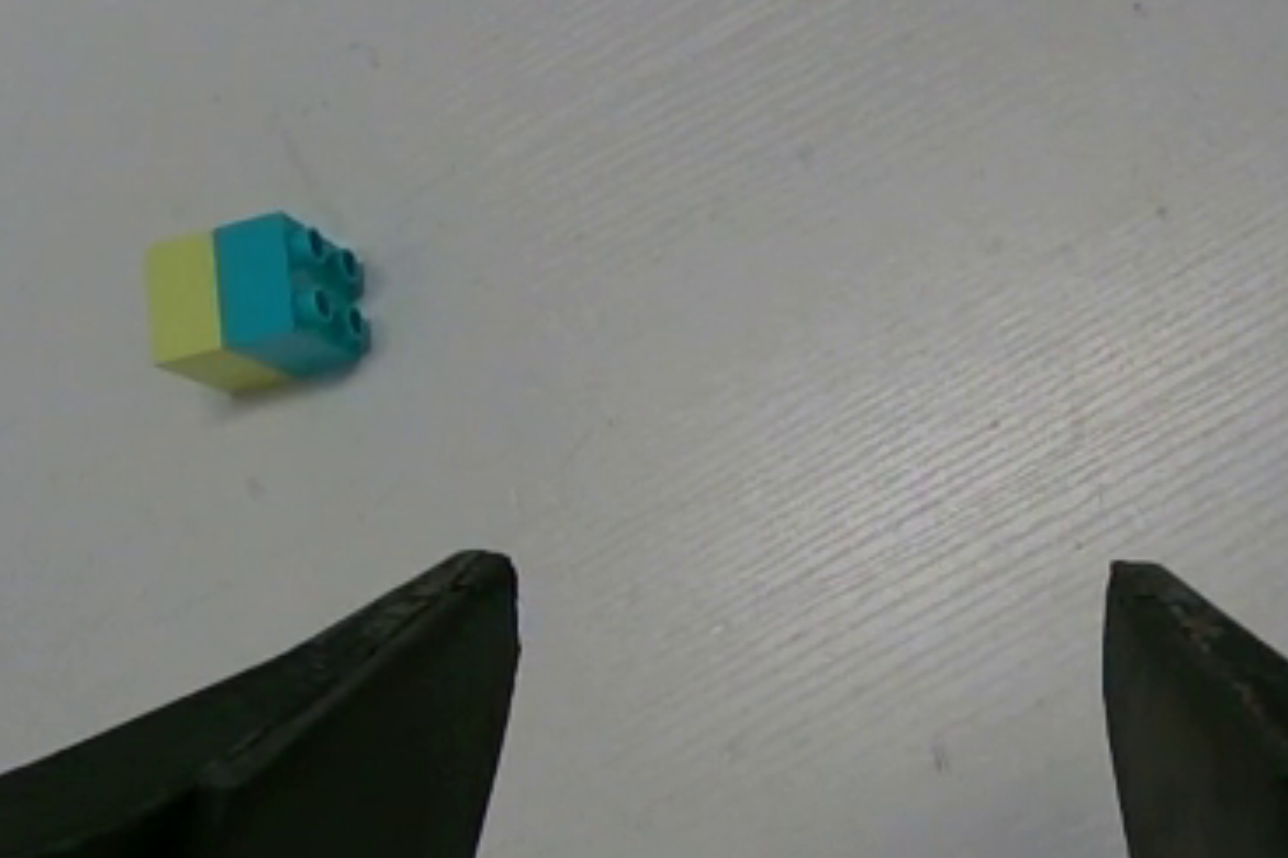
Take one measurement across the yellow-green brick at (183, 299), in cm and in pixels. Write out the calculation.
Real size ≈ 4.0 cm
Edge pixels: (155, 245), (231, 391)
Size in the image = √((231 − 155)² + (391 − 245)²) = 165 px
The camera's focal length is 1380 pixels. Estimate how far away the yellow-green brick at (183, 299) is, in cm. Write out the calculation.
Depth = focal length × real size / size in the image = 1380 × 4.0 / 165 = 33.5 cm
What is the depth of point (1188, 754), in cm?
10.8
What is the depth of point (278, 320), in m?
0.33
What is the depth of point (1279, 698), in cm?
10.2
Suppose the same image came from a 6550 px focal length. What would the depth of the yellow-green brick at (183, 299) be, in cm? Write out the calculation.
Depth = focal length × real size / size in the image = 6550 × 4.0 / 165 = 158.8 cm
